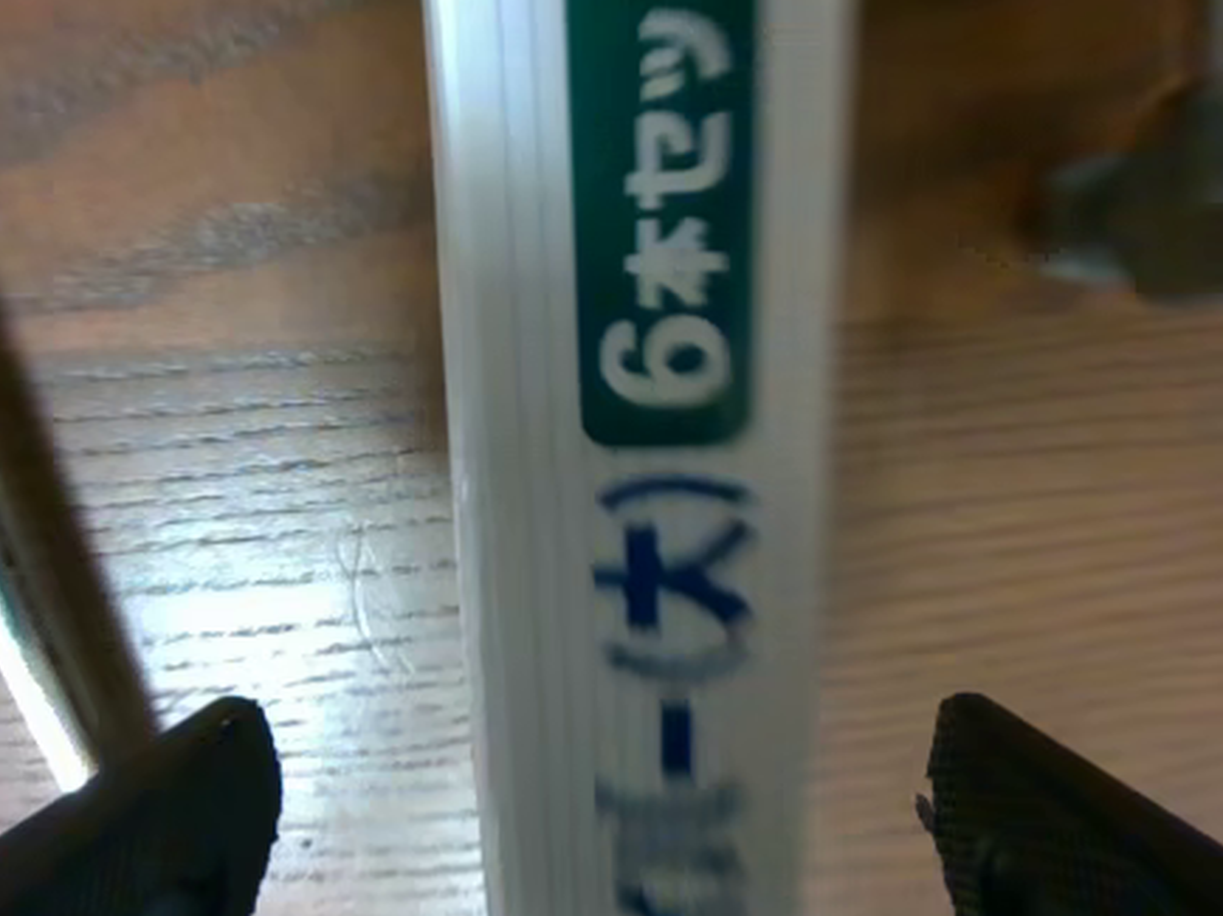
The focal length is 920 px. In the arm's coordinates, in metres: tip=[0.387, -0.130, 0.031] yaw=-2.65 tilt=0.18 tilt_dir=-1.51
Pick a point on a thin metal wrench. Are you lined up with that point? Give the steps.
Thin metal wrench: pixel (83, 708)
Going straight down, the gripper lands at: (565, 594)
Offset right in the image ≈ -0.072 m
Offset up in the image ≈ -0.017 m
Image right, in the arm's axes = (cos(yaw), sin(yaw)) = (cos(-2.65), sin(-2.65)) = (-0.882, -0.472)
Image up, in the arm's axes = (-sin(yaw), cos(yaw)) = (0.472, -0.882)
Move = offset right × image right + offset up × image up = -0.072 × (-0.882, -0.472) + (-0.017) × (0.472, -0.882) = (0.055, 0.049) m
New position = tip + move = (0.387, -0.130) + (0.055, 0.049) = (0.442, -0.081) m
Distance to move = √(0.055² + 0.049²) = 0.074 m
Lined up (within 0.02 m)? 0.074 ≥ 0.02, so no
